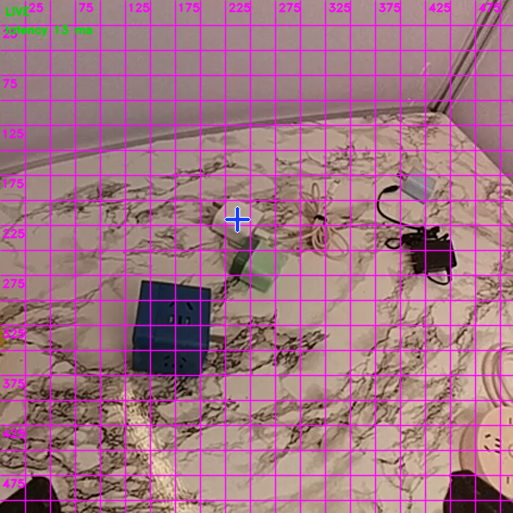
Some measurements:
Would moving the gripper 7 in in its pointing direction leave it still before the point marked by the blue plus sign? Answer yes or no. Yes
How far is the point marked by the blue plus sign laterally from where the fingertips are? Left: 0.5 in
